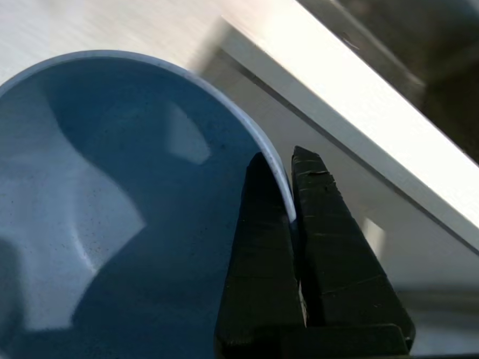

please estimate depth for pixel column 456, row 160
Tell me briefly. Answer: Maybe 521 mm.
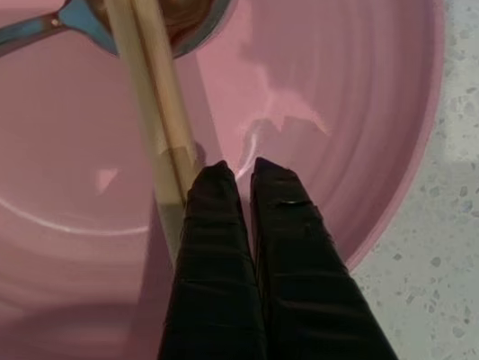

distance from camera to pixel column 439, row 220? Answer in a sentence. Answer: It's 203 mm away.
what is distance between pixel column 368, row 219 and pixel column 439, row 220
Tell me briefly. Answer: 41 mm or so.
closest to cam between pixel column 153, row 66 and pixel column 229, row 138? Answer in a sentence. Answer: I'd say pixel column 153, row 66.
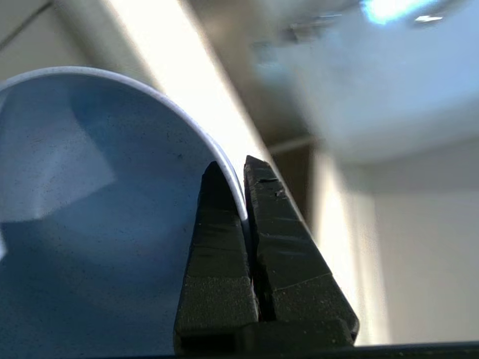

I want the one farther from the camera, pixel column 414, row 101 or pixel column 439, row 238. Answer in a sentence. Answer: Pixel column 414, row 101 is further.
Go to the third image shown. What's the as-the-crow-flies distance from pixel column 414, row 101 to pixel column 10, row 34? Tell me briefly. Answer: 906 mm or so.
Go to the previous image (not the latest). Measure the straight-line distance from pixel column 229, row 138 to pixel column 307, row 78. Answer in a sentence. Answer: It comes to 32 mm.
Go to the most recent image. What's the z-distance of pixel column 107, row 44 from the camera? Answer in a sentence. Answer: It's roughly 279 mm from the lens.
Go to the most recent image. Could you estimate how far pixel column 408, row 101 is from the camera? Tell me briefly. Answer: 898 mm from the camera.
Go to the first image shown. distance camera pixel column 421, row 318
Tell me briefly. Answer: About 770 mm from the camera.
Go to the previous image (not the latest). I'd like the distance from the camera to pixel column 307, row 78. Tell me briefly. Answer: 197 mm or so.
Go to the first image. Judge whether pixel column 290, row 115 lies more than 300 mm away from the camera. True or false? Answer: True
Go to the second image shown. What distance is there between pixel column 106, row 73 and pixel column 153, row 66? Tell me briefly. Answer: Best guess: 29 mm.
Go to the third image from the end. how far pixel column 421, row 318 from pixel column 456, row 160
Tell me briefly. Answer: Roughly 432 mm in a straight line.
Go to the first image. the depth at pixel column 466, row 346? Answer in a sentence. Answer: The camera is 680 mm from pixel column 466, row 346.
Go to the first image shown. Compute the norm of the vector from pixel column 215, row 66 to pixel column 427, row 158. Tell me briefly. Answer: About 329 mm, straight-line.
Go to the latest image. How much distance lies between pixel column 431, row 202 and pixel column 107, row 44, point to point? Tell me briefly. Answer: Looks like 679 mm.
